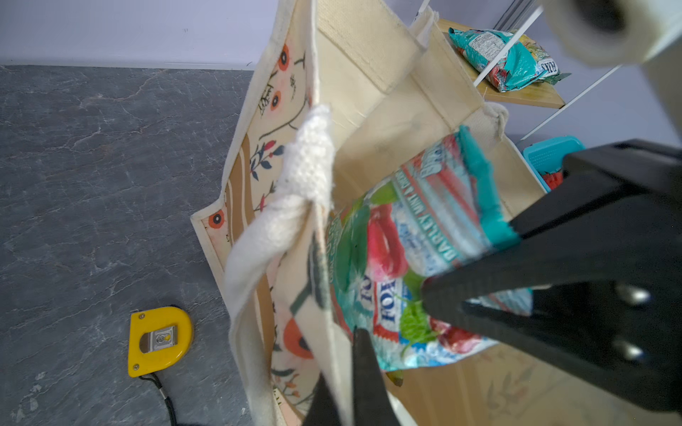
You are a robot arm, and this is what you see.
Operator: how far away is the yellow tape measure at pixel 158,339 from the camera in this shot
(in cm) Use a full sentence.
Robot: The depth of the yellow tape measure at pixel 158,339 is 24.7cm.
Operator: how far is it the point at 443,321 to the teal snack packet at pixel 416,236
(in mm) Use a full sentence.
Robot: The distance separating the point at 443,321 and the teal snack packet at pixel 416,236 is roughly 36mm.
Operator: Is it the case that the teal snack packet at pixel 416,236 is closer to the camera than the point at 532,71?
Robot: Yes.
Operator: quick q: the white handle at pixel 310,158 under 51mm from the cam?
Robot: No.
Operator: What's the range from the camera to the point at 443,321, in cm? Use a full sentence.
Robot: The point at 443,321 appears at a camera distance of 10.6cm.
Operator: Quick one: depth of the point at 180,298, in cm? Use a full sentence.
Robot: The camera is separated from the point at 180,298 by 28.8cm.
